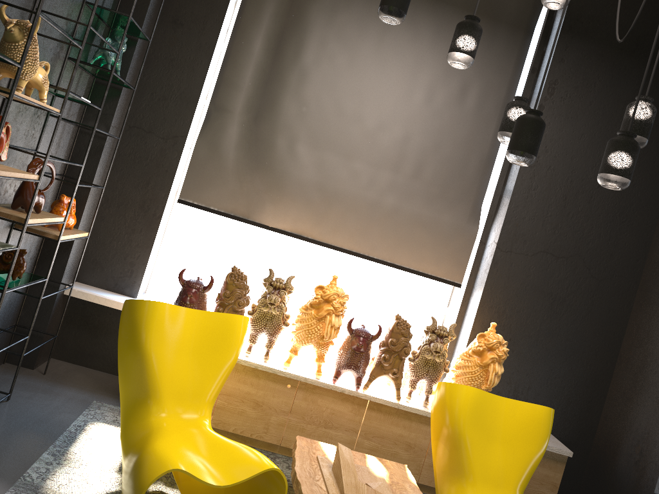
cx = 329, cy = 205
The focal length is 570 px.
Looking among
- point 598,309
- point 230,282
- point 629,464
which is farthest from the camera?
point 598,309

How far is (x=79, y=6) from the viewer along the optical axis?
10.5 ft

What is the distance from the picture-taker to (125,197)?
4.05m

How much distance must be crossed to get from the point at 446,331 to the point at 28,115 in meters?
2.70

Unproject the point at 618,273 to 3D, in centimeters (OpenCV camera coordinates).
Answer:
(210, 49, 413)

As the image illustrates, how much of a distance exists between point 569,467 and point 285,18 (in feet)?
12.6

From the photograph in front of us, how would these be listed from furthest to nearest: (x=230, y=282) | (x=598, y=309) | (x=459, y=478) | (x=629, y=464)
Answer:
(x=598, y=309) > (x=629, y=464) > (x=230, y=282) > (x=459, y=478)

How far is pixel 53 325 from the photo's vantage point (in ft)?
12.5

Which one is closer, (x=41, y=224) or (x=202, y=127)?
(x=41, y=224)

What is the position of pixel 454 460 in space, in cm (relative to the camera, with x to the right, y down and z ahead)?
(63, 129, 288)

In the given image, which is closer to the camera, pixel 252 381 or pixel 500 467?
pixel 500 467

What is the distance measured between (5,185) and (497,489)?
297 cm

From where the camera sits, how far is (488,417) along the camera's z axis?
2960 mm

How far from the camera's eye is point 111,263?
4041 millimetres

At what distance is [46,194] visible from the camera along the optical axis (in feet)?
11.6

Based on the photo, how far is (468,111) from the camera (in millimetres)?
4263

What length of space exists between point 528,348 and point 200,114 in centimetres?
296

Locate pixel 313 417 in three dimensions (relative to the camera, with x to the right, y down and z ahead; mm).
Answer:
(-98, 1318, 3549)

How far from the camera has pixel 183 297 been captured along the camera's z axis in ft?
11.2

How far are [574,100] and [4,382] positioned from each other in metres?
4.19

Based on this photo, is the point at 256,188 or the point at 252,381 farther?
the point at 256,188

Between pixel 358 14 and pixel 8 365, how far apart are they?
3.38 meters

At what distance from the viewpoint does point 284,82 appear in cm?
412
